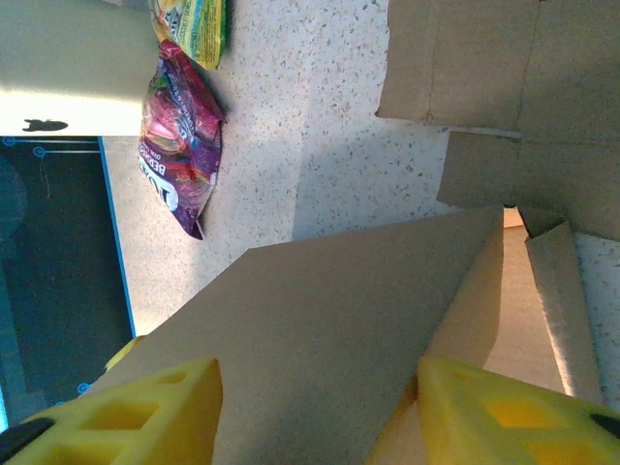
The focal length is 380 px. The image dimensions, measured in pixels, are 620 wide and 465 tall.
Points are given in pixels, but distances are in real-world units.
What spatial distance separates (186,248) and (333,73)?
11.63 inches

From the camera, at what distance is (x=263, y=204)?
32.3cm

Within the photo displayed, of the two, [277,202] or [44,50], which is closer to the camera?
[277,202]

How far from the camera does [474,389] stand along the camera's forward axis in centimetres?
7.2

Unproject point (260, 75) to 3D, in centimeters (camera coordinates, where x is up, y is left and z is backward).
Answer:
(12.8, 4.1, -30.0)

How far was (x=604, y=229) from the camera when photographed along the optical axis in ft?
0.484

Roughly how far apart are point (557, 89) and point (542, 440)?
5.51 inches

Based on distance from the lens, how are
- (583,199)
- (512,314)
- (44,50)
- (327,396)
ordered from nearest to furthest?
(327,396) → (583,199) → (512,314) → (44,50)

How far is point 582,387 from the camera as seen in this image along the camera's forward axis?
0.156 metres

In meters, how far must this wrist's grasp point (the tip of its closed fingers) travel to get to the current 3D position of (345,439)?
0.015

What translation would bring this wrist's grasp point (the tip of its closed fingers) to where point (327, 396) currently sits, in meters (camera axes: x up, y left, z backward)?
(-0.008, -0.003, -0.008)

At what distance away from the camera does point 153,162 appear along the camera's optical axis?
1.250 ft

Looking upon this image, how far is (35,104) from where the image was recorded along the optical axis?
1.160ft

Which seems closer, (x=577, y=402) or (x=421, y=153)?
(x=577, y=402)

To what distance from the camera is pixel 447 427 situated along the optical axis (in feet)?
0.233

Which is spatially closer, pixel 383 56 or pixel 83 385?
pixel 383 56

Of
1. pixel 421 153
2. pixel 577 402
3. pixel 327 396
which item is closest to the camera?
pixel 577 402

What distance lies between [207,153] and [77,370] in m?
0.557

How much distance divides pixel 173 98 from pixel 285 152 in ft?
0.422

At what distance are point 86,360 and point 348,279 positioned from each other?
2.337 feet

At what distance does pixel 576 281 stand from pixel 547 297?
0.044ft

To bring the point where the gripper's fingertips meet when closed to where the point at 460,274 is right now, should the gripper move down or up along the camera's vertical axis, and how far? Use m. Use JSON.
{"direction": "up", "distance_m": 0.022}

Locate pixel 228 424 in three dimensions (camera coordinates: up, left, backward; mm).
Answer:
(-55, 24, -109)

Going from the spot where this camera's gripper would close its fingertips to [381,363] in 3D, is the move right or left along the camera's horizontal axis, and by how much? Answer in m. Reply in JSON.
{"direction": "right", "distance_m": 0.018}

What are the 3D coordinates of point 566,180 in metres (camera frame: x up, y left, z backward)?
(0.023, -0.103, -0.152)

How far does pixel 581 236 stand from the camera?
15.5cm

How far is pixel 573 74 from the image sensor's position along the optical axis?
142 mm
